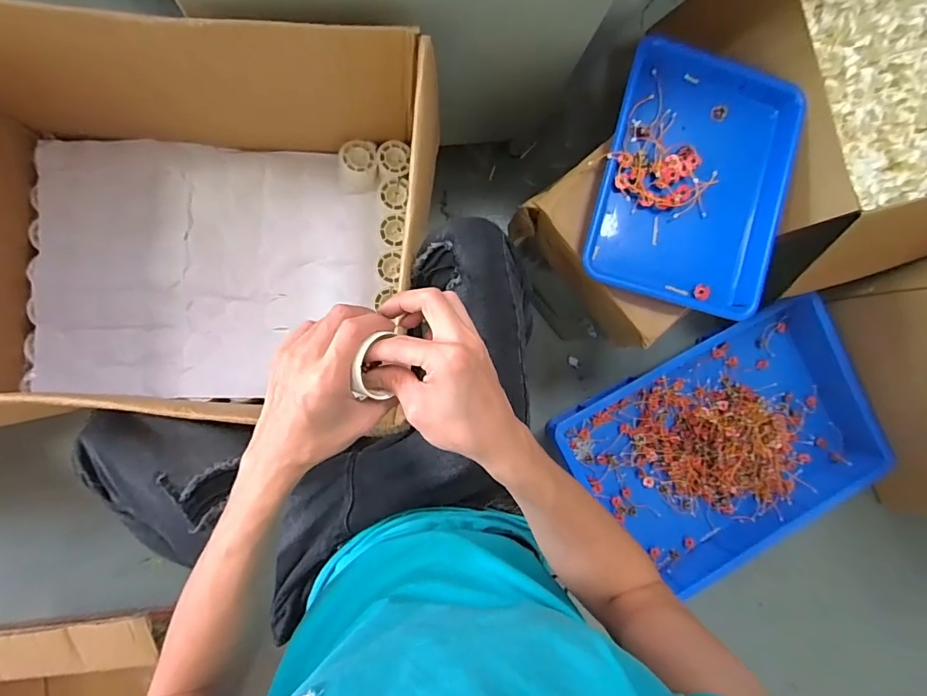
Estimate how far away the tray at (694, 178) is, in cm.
63.7
